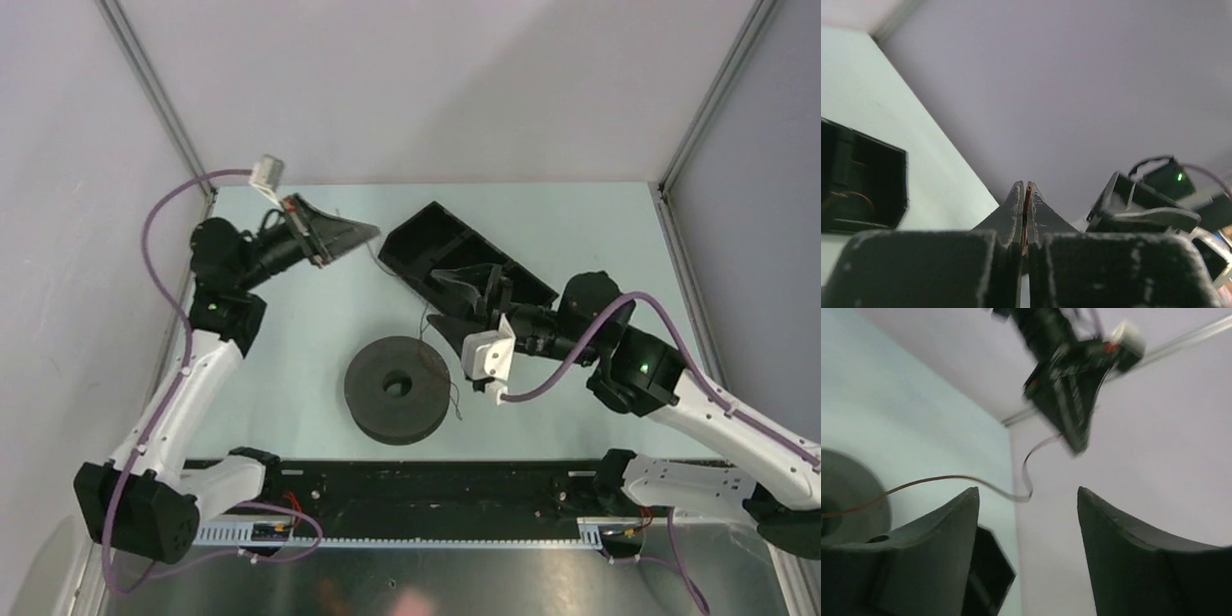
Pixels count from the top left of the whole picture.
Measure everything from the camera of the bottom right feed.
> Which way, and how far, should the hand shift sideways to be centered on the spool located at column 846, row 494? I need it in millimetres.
The horizontal offset in the image from the tool tip to the spool located at column 846, row 494 is 271 mm to the left.
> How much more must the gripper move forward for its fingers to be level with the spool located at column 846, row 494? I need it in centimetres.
Ignoring sideways offset, the spool located at column 846, row 494 is ahead of the fingertips along the gripper's axis by 11.7 cm.
